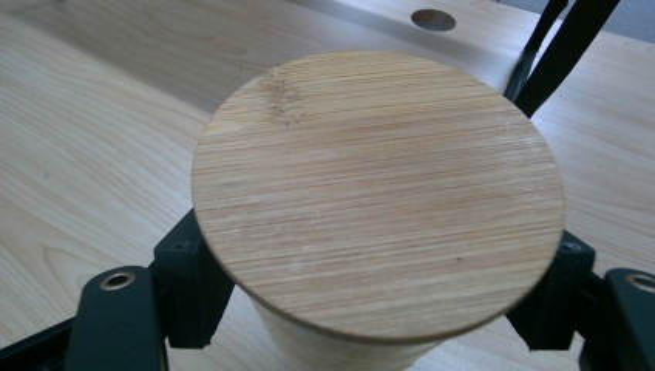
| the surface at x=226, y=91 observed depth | 273 millimeters |
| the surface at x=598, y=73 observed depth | 309 millimeters |
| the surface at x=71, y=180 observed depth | 216 millimeters |
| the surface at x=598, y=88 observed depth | 295 millimeters |
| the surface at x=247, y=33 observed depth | 325 millimeters |
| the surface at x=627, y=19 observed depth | 383 millimeters |
